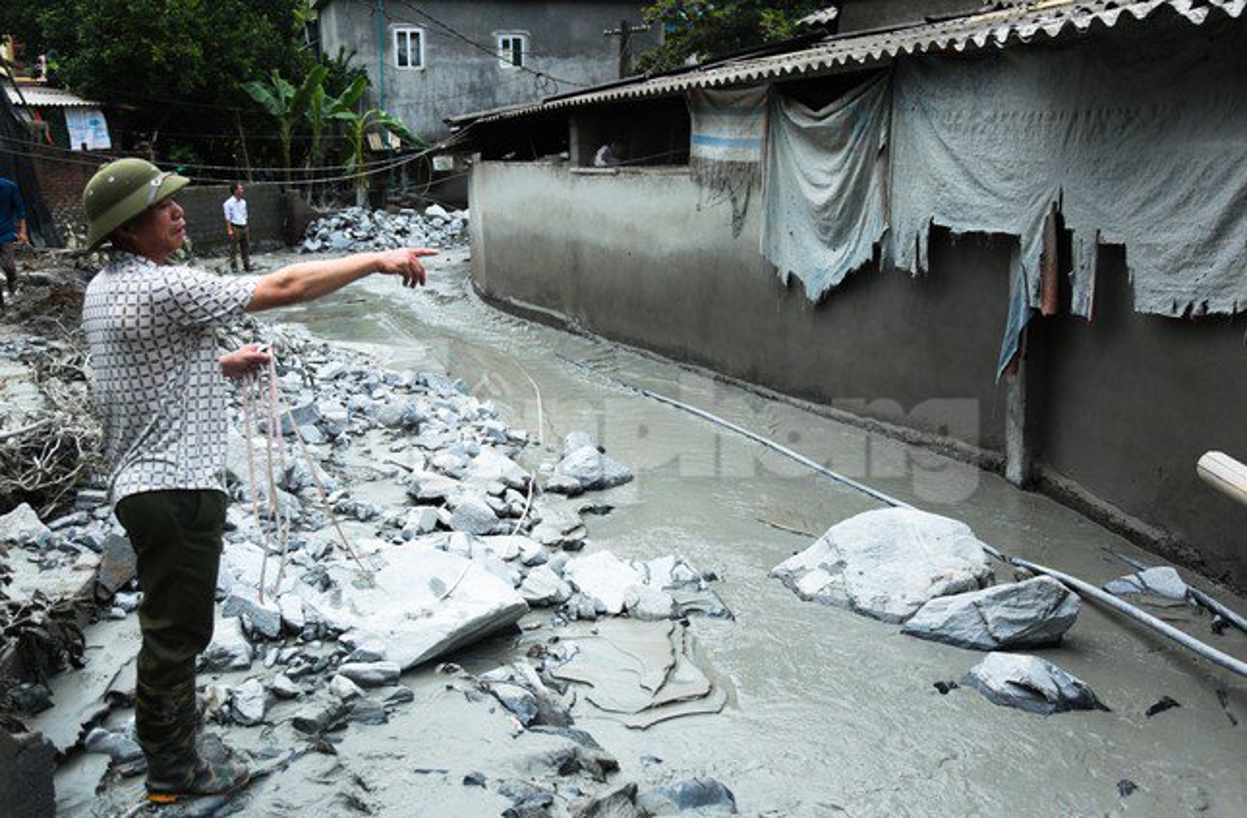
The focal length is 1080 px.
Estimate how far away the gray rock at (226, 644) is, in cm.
403.9
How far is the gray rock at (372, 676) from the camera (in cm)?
400.8
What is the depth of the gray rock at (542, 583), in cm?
513.7
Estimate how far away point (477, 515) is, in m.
6.051
